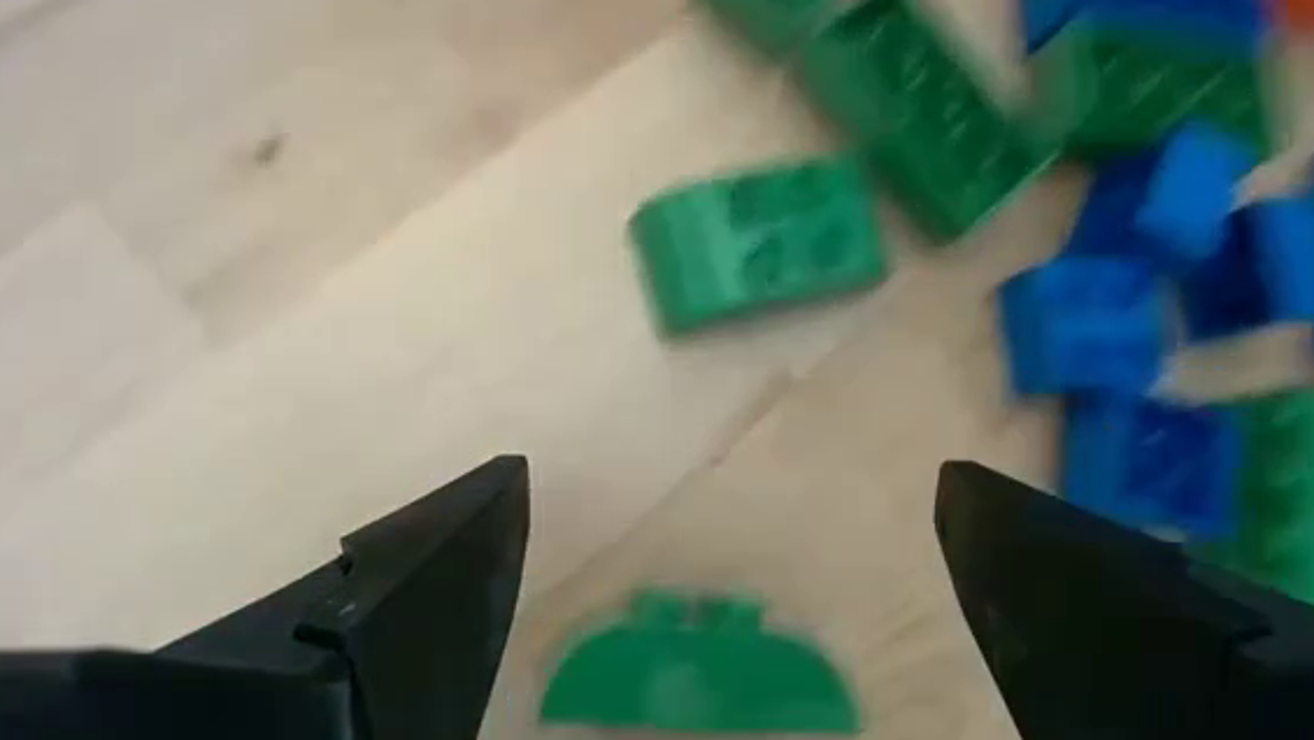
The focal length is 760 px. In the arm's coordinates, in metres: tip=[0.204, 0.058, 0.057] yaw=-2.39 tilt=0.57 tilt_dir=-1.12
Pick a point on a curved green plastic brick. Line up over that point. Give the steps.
Curved green plastic brick: at (684, 669)
Spot straight below the gripper: (646, 511)
Error right in the image ≈ 0.003 m
Error up in the image ≈ -0.032 m
Image right, in the arm's axes = (cos(yaw), sin(yaw)) = (cos(-2.39), sin(-2.39)) = (-0.731, -0.683)
Image up, in the arm's axes = (-sin(yaw), cos(yaw)) = (0.683, -0.731)
Move = error right × image right + error up × image up = 0.003 × (-0.731, -0.683) + (-0.032) × (0.683, -0.731) = (-0.024, 0.021) m
New position = tip + move = (0.204, 0.058) + (-0.024, 0.021) = (0.180, 0.079) m
Length of the move = √((-0.024)² + 0.021²) = 0.032 m
Lined up to begin with (within 0.02 m)? 0.032 ≥ 0.02, so no
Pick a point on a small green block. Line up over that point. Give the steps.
Small green block: at (1303, 543)
Spot straight below the gripper: (646, 511)
Error right in the image ≈ 0.155 m
Error up in the image ≈ -0.008 m
Image right, in the arm's axes = (cos(yaw), sin(yaw)) = (cos(-2.39), sin(-2.39)) = (-0.731, -0.683)
Image up, in the arm's axes = (-sin(yaw), cos(yaw)) = (0.683, -0.731)
Move = error right × image right + error up × image up = 0.155 × (-0.731, -0.683) + (-0.008) × (0.683, -0.731) = (-0.119, -0.100) m
New position = tip + move = (0.204, 0.058) + (-0.119, -0.100) = (0.085, -0.042) m
Length of the move = √((-0.119)² + (-0.100)²) = 0.155 m
Lined up to begin with (within 0.02 m)? 0.155 ≥ 0.02, so no
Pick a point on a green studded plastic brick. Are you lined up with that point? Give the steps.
Green studded plastic brick: at (761, 238)
Spot straight below the gripper: (646, 511)
Error right in the image ≈ 0.025 m
Error up in the image ≈ 0.065 m
Image right, in the arm's axes = (cos(yaw), sin(yaw)) = (cos(-2.39), sin(-2.39)) = (-0.731, -0.683)
Image up, in the arm's axes = (-sin(yaw), cos(yaw)) = (0.683, -0.731)
Move = error right × image right + error up × image up = 0.025 × (-0.731, -0.683) + 0.065 × (0.683, -0.731) = (0.026, -0.065) m
New position = tip + move = (0.204, 0.058) + (0.026, -0.065) = (0.230, -0.007) m
Length of the move = √(0.026² + (-0.065)²) = 0.070 m
Lined up (within 0.02 m)? 0.070 ≥ 0.02, so no
